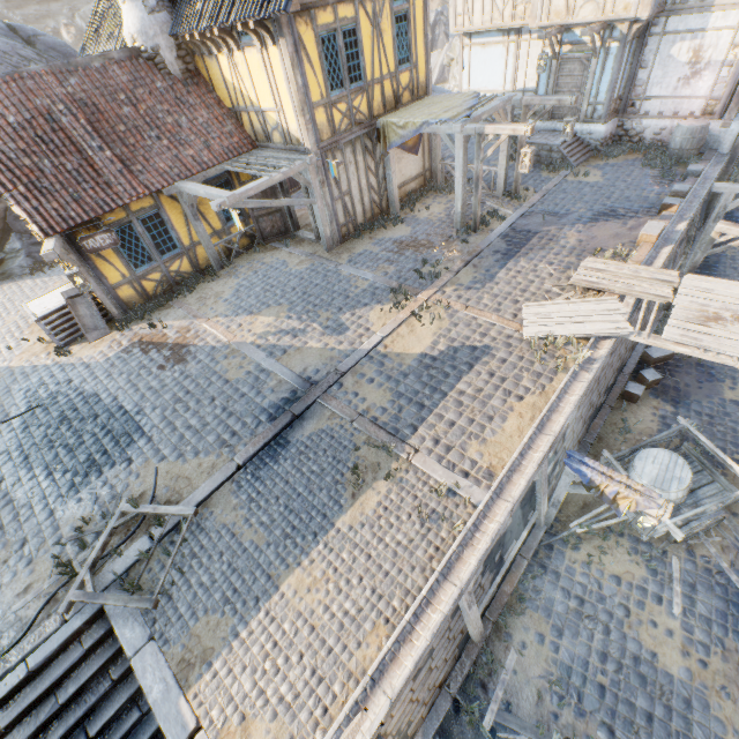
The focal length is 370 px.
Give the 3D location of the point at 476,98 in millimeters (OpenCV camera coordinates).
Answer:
(3263, -8273, 11289)

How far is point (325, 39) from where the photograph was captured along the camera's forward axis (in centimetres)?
947

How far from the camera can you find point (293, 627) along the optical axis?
201 inches

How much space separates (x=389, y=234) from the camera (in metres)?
12.7

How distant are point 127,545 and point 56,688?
1903 mm

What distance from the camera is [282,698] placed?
459 cm

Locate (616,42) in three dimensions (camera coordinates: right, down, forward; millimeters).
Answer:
(8460, -11233, 12680)

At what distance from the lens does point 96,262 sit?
10.3 metres

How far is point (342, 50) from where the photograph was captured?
9898 mm

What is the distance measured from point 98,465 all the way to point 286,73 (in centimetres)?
1023

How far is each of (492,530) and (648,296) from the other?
21.3 feet

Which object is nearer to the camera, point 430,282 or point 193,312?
point 430,282

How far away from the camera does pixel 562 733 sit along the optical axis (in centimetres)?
625

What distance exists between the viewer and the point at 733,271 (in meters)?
13.5

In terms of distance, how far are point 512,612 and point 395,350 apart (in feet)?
19.5

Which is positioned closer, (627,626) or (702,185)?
(627,626)

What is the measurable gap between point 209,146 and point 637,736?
1662 cm

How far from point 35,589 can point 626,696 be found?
10.1 metres

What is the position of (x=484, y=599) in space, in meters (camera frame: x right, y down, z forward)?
(2.14, 4.30, 6.90)

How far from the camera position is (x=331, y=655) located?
4.82 m

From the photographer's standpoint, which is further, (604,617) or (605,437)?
(605,437)

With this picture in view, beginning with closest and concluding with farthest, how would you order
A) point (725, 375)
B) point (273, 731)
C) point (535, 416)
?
point (273, 731)
point (535, 416)
point (725, 375)

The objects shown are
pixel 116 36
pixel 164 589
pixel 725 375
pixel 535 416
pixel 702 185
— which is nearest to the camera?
pixel 164 589
